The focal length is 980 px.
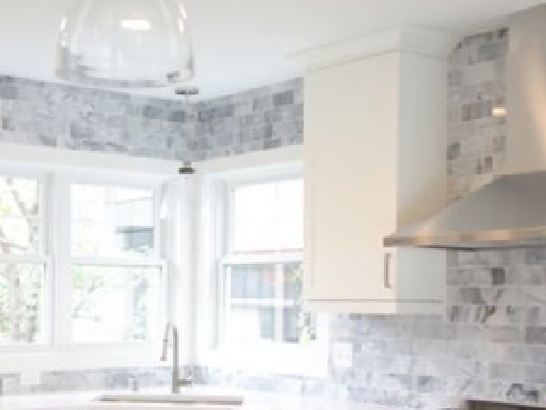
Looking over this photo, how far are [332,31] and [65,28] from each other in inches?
100

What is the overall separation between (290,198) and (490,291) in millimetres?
1397

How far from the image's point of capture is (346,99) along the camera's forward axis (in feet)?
14.3

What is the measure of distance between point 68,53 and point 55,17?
7.32 feet

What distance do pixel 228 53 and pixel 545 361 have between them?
1881 millimetres

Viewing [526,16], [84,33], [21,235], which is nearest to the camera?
[84,33]

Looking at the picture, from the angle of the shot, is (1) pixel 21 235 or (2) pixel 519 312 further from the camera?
(1) pixel 21 235

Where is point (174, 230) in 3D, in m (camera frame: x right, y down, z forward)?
(-0.56, 0.14, 5.48)

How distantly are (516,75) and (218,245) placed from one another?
2.12 m

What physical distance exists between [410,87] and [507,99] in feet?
1.38

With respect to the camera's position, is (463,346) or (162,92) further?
(162,92)

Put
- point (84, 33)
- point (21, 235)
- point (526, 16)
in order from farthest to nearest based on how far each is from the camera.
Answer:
point (21, 235), point (526, 16), point (84, 33)

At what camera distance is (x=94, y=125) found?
5.16m

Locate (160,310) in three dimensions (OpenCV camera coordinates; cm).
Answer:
(-63, 59, 546)

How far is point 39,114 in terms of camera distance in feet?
16.2

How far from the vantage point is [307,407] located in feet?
14.3

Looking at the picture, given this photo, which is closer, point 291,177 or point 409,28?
point 409,28

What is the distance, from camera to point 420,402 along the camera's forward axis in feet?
14.2

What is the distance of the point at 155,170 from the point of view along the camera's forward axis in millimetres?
5388

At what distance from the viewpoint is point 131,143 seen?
5.32 metres

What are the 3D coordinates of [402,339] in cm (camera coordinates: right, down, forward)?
(57, 61, 446)

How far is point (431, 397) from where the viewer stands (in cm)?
430

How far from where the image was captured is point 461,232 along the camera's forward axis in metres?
3.71
